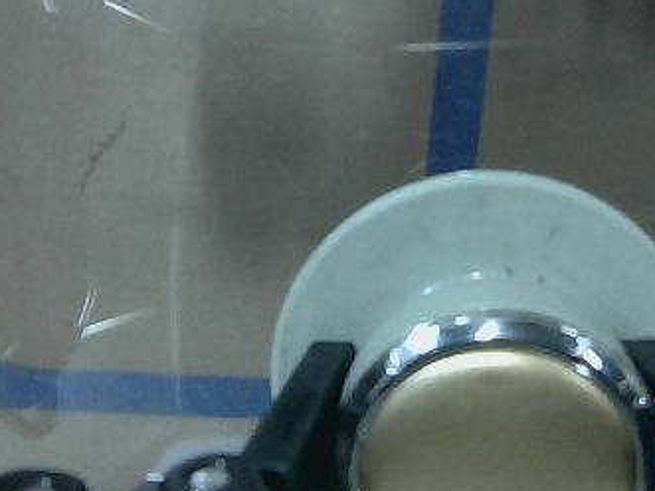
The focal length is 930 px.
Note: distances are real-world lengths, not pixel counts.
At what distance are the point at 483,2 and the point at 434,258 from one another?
2.36 inches

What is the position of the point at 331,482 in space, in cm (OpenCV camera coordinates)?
(0.1, 3.0, 12.0)

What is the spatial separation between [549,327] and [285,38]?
3.27 inches

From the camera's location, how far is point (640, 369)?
0.450ft

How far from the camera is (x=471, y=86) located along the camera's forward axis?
0.591 feet

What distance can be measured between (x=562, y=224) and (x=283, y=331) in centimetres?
4.7

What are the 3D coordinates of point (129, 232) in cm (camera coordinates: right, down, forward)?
(-4.0, -0.3, 19.2)

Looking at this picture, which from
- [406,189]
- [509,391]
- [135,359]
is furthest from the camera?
[135,359]

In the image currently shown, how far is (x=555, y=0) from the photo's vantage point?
17.3 cm

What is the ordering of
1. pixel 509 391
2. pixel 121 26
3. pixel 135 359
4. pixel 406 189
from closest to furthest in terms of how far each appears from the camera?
pixel 509 391
pixel 406 189
pixel 121 26
pixel 135 359

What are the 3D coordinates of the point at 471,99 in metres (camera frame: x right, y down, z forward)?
(0.029, -0.029, 0.181)

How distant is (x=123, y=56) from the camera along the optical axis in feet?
0.585

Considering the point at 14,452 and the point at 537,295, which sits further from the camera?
the point at 14,452

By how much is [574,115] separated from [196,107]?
75 mm

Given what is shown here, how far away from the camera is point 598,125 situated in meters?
0.182

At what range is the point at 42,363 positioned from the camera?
20.2 cm

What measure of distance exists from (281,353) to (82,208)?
0.061m

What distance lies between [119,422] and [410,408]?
0.343ft

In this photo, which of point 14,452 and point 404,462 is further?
point 14,452

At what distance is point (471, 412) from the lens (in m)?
0.122

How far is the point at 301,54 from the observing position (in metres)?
0.178

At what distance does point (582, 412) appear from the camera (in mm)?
120

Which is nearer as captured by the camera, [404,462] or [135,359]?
[404,462]
